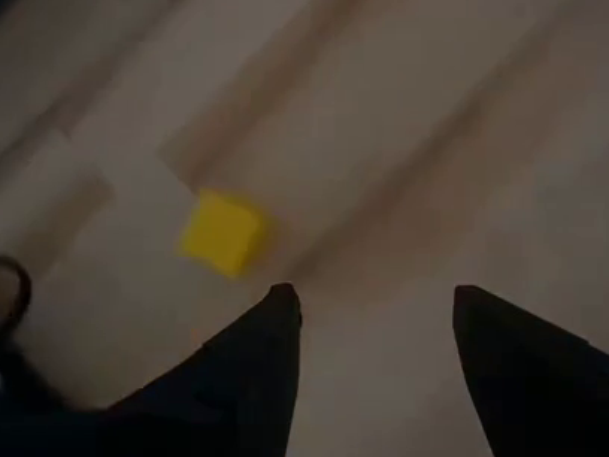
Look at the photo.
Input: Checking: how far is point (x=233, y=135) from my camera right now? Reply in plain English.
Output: 25.2 centimeters, roughly.
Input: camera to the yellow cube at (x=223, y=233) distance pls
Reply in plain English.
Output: 22.2 centimeters, roughly.
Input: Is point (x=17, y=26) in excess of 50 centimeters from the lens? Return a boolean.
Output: False
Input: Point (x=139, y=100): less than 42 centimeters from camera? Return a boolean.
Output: True
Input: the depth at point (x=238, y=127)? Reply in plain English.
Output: I'd estimate 25.1 centimeters.
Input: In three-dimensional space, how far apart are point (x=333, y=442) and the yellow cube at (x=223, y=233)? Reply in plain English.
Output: Around 12.4 centimeters.
